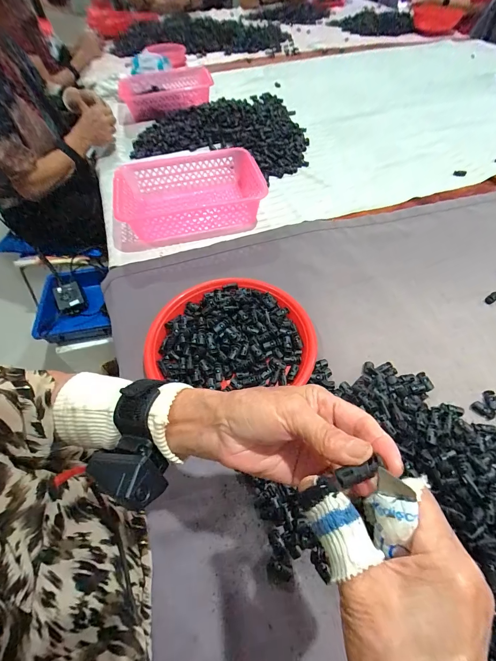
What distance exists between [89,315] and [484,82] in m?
1.608

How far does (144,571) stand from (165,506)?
0.206 feet

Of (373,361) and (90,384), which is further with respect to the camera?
(373,361)

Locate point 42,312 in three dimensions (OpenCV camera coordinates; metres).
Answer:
(-0.612, -0.053, 0.898)

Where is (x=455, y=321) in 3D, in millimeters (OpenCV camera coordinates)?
(355, -15, 518)

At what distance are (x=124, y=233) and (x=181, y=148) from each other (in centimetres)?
38.4

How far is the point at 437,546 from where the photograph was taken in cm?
14.5

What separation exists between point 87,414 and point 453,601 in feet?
0.904

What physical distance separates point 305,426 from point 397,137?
1020 mm

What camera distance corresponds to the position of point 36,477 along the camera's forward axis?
271 millimetres

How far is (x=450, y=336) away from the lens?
19.73 inches

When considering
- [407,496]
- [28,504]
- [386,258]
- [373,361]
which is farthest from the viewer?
[386,258]

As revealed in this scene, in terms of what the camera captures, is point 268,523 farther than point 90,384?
Yes

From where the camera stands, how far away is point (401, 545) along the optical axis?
0.517 ft

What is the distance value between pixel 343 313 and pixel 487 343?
0.762 feet

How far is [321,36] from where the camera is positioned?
1.524m

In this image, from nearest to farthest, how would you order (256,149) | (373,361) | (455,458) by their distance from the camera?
(455,458) < (373,361) < (256,149)

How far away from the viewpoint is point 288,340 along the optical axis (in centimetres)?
47.4

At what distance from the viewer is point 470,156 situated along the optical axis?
800 millimetres

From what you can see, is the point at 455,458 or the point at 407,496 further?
the point at 455,458

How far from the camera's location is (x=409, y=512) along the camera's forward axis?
0.505 feet

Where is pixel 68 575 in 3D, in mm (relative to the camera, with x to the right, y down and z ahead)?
(-161, 220, 271)

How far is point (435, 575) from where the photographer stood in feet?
0.447
